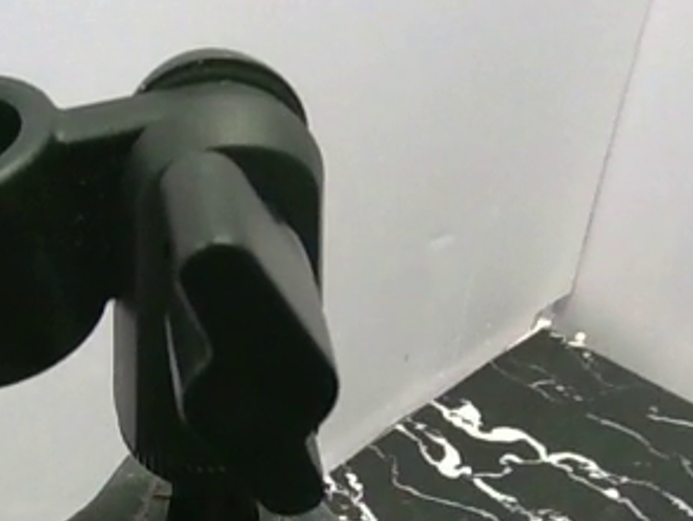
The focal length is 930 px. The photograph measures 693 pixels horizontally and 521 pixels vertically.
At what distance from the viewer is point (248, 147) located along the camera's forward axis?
0.240 feet

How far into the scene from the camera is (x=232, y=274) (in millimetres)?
63

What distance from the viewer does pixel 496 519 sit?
0.517 metres

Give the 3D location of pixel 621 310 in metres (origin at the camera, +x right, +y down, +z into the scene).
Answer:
(0.192, 0.036, 0.681)

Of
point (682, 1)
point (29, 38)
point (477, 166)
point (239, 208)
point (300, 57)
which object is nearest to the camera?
point (239, 208)

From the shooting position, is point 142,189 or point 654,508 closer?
point 142,189

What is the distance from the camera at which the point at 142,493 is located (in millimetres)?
106

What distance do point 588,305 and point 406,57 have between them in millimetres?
320

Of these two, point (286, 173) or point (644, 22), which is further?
point (644, 22)

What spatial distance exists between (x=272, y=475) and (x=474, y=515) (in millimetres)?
465

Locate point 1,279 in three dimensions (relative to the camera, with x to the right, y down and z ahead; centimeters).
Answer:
(-2.8, 0.1, 7.3)

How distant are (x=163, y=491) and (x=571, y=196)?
1.843ft

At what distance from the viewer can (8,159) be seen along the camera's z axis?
0.232 feet

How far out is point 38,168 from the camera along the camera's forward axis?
0.235 feet

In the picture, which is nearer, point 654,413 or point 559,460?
point 559,460

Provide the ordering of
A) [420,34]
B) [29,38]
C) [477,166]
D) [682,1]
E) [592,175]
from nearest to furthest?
1. [29,38]
2. [420,34]
3. [477,166]
4. [682,1]
5. [592,175]

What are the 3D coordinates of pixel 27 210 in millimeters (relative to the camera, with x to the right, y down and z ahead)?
(-26, -4, 72)

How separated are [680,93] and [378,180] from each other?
0.769 ft

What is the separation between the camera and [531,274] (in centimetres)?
64.6

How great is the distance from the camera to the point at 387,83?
0.442 metres

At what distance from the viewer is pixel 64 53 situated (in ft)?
0.991

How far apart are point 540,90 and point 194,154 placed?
0.500 metres

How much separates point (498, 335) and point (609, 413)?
0.090 meters
